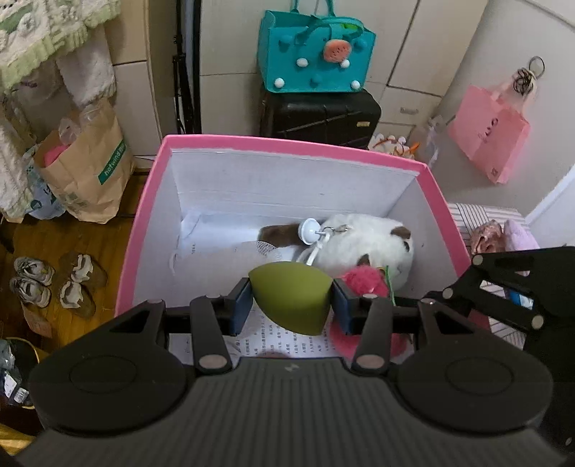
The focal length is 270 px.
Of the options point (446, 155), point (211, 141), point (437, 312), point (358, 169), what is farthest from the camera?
point (446, 155)

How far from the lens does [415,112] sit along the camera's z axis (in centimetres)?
105.5

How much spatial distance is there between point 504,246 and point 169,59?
1.128 m

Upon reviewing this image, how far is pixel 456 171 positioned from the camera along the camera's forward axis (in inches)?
39.43

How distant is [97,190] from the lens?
677 millimetres

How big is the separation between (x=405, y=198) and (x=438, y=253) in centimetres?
6.1

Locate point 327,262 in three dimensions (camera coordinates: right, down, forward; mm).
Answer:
(29, 31, 202)

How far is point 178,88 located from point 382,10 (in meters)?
0.834

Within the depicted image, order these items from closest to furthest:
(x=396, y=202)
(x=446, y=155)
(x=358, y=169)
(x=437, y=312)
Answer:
(x=437, y=312) → (x=358, y=169) → (x=396, y=202) → (x=446, y=155)

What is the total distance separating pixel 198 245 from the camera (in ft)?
0.776

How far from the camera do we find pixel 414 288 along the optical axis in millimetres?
201

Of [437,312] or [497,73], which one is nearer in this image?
[437,312]

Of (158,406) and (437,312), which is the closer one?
(158,406)

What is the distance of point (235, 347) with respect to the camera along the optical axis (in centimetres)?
19.4

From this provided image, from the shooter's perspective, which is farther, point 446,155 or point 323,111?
point 446,155

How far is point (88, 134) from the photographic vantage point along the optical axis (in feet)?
1.953

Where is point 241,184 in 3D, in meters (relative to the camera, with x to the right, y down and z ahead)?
(-0.038, -0.029, 0.207)

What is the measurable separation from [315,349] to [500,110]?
3.269 feet

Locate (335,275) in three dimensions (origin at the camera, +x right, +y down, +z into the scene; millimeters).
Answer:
(34, 40, 195)

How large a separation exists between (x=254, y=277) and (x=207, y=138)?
0.098 m

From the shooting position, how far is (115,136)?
732mm

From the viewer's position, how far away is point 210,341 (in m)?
0.070

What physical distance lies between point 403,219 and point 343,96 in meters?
0.622
